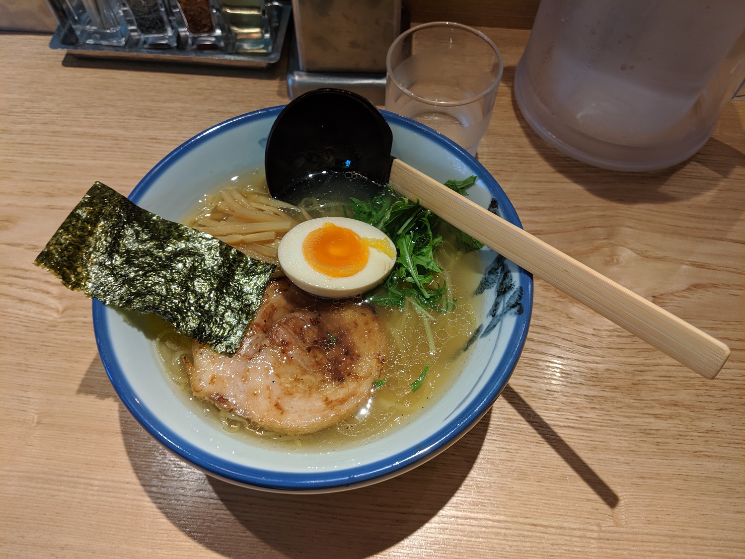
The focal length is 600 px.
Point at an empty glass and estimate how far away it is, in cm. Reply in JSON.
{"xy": [445, 80], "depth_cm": 39.5}
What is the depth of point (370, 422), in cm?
28.0
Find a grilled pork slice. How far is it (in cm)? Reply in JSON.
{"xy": [295, 363], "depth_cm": 29.4}
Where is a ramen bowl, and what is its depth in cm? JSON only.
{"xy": [343, 458], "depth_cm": 24.6}
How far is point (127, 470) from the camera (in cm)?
28.7
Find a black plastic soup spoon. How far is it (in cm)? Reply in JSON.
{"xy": [366, 163], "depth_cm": 33.2}
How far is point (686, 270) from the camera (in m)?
0.34
